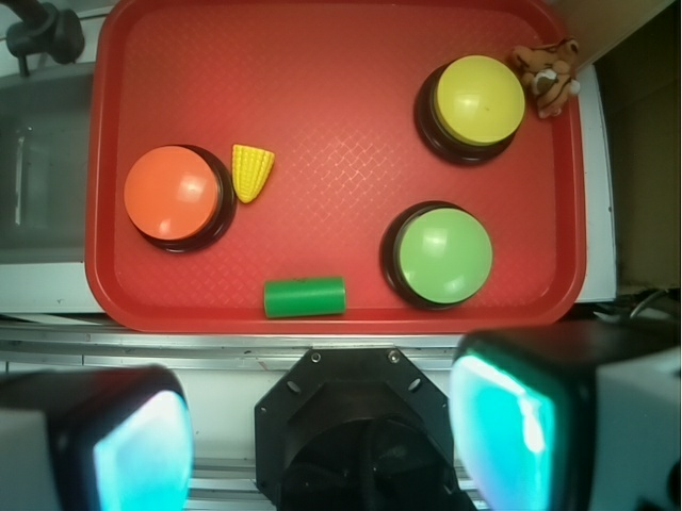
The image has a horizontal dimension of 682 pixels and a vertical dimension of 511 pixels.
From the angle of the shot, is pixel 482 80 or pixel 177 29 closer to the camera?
pixel 482 80

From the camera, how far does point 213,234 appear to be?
0.285 metres

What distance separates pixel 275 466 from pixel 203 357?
0.349 feet

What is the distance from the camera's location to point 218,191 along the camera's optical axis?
10.48 inches

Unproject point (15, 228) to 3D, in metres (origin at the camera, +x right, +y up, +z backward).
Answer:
(-0.286, 0.030, -0.302)

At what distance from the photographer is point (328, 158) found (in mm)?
303

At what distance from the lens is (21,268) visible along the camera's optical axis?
301 millimetres

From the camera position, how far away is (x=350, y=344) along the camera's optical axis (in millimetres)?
287

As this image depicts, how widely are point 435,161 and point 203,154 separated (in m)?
0.193

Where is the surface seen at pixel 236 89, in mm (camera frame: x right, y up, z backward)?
(-78, 151, -305)

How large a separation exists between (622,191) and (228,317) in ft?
1.216

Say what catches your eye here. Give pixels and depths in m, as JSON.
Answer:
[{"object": "green button", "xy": [442, 252], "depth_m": 0.266}, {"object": "orange button", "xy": [173, 193], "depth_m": 0.260}, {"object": "red tray", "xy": [320, 65], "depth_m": 0.305}, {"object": "green cylinder", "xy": [305, 298], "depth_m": 0.272}, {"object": "yellow button", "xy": [481, 101], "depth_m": 0.263}]

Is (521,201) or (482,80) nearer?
(482,80)

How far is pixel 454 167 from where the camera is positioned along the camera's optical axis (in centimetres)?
30.2

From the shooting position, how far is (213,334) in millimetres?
294

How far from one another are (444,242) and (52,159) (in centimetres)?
35.2

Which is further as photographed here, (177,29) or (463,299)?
(177,29)

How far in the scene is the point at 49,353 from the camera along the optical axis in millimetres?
298
